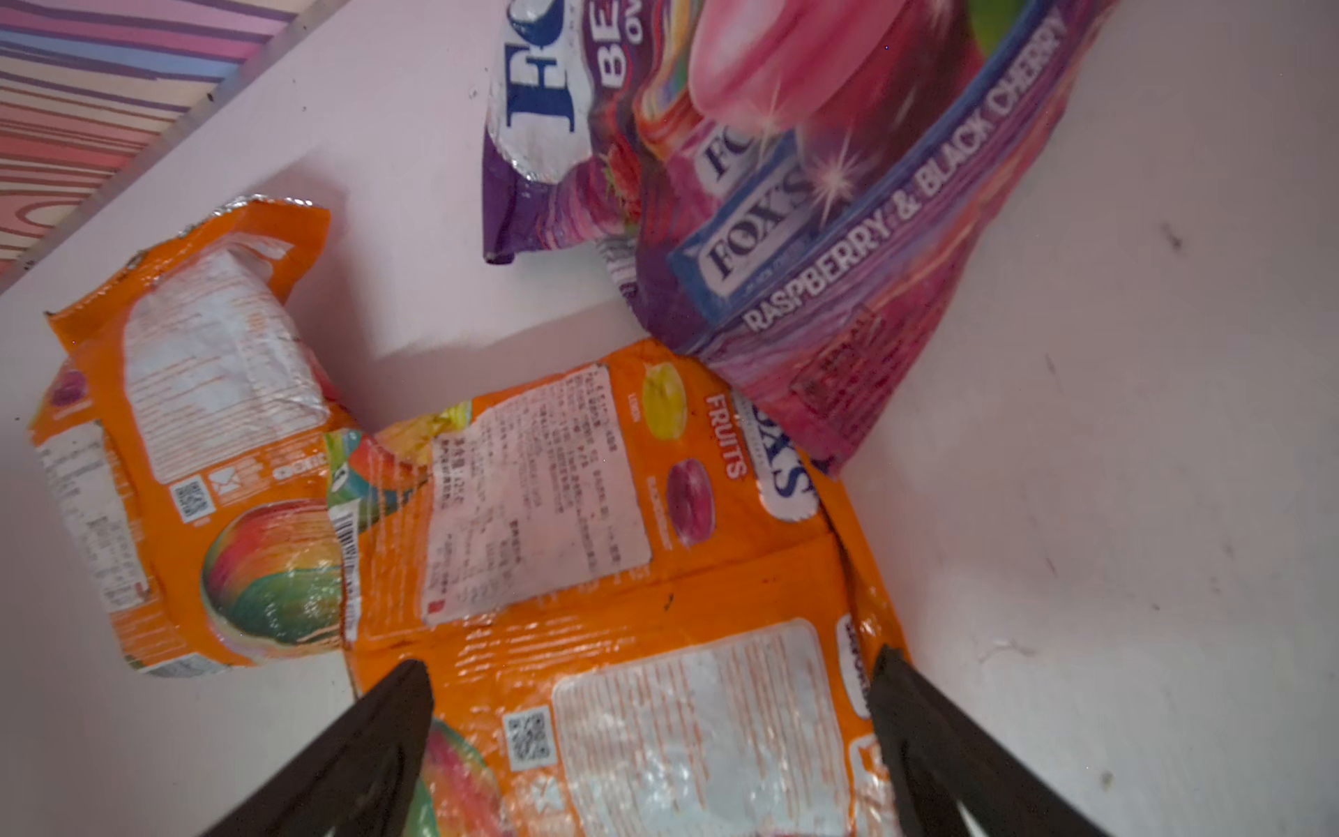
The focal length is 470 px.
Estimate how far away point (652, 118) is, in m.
0.097
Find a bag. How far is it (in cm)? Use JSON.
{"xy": [783, 155], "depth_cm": 8.8}
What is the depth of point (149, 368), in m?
0.148
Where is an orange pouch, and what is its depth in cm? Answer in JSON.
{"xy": [188, 411], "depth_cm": 14.6}
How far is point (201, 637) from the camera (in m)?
0.155
